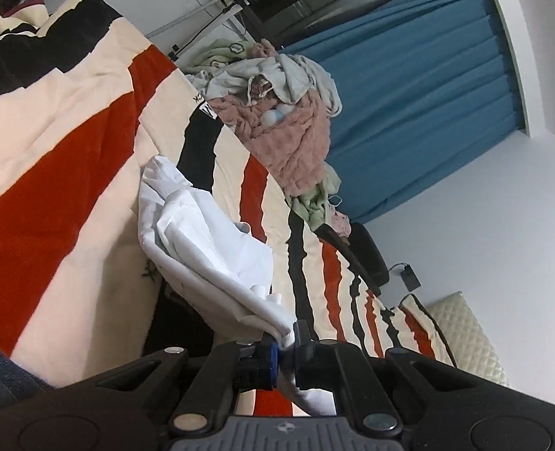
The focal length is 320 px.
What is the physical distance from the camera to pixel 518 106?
2015 millimetres

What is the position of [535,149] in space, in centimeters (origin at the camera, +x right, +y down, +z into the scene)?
(207.0, -67.5, 196.6)

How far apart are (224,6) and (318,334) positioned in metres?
1.53

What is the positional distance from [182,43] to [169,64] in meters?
0.97

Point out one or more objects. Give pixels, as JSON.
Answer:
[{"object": "single crumpled white cotton garment", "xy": [214, 251]}]

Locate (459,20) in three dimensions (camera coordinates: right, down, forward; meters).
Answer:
(1.186, -1.409, 1.596)

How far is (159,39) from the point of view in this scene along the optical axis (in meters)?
1.45

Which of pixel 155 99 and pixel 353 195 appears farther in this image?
pixel 353 195

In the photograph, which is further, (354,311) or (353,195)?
(353,195)

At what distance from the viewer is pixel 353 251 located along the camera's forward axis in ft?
7.35

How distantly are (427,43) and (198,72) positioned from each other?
4.723 ft

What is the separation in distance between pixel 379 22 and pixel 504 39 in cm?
107.0

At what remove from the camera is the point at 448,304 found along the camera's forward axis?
163.8 centimetres

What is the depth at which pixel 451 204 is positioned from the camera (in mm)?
2185

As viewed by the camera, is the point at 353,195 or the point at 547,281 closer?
the point at 547,281

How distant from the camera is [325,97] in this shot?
61.64 inches

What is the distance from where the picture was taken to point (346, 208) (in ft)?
8.13

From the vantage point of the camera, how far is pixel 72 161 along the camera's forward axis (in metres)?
0.30
